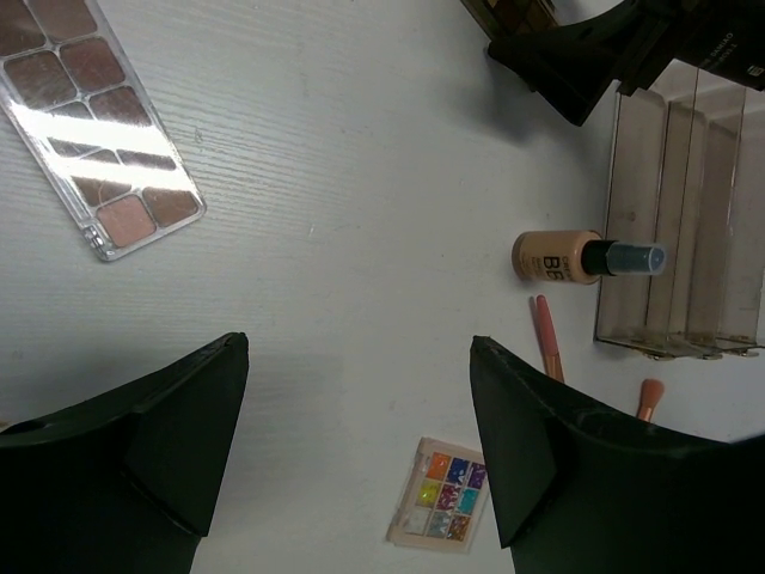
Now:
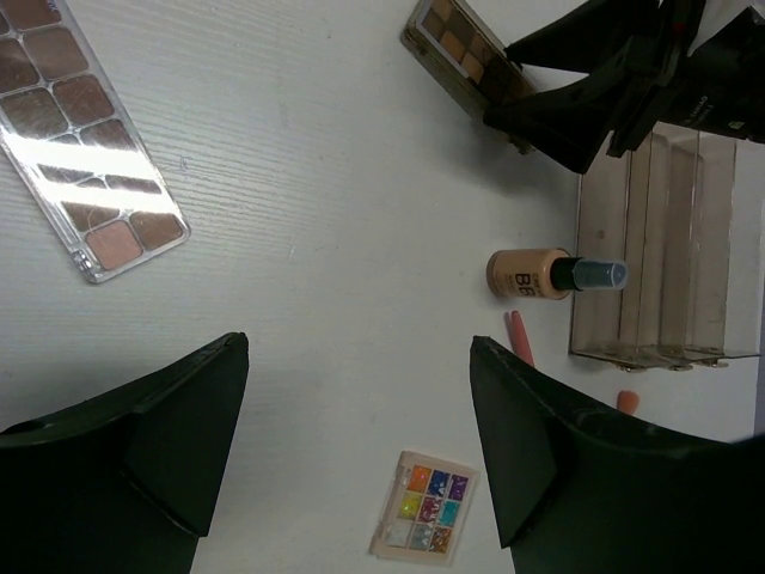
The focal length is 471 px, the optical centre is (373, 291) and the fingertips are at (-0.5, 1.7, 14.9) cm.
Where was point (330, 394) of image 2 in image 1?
[348, 379]
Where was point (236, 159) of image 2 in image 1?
[253, 131]
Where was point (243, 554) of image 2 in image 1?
[257, 540]
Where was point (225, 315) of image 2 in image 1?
[242, 295]
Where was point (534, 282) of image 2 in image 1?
[564, 266]
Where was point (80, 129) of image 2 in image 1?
[89, 96]
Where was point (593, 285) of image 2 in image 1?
[628, 270]
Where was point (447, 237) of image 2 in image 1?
[472, 216]
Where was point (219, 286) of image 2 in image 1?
[235, 265]
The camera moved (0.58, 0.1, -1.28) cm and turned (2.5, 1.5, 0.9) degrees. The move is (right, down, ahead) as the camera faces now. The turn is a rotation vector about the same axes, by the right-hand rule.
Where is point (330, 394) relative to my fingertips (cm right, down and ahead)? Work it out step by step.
Match in image 1: (348, 379)
Lens distortion: small
With the camera's turn undone = (348, 379) rotated by (-2.5, -1.5, -0.9) degrees = (337, 401)
Parallax in x = 337 - 330 = 7 px, too small to triangulate
Depth by eye ≈ 29.1 cm
Right of the camera = (x - centre x) * depth / focal length = (330 - 373) * 29.1 / 471 = -2.7 cm
Down from the camera = (y - centre y) * depth / focal length = (394 - 291) * 29.1 / 471 = 6.4 cm
From the fingertips = (right, down, depth) - fingertips = (-2.7, 6.4, 29.1) - (-0.5, 1.7, 14.9) = (-2.2, 4.7, 14.2) cm
Would the fingertips close on that exact spot? no
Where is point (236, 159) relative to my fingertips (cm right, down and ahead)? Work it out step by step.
Match in image 1: (253, 131)
Lens distortion: small
With the camera's turn undone = (253, 131) rotated by (-2.5, -1.5, -0.9) degrees = (239, 155)
Parallax in y = 155 - 159 = -4 px, too small to triangulate
Depth by eye ≈ 25.4 cm
Right of the camera = (x - centre x) * depth / focal length = (236 - 373) * 25.4 / 471 = -7.4 cm
Down from the camera = (y - centre y) * depth / focal length = (159 - 291) * 25.4 / 471 = -7.1 cm
From the fingertips = (right, down, depth) - fingertips = (-7.4, -7.1, 25.4) - (-0.5, 1.7, 14.9) = (-6.9, -8.8, 10.5) cm
Would the fingertips close on that exact spot? no
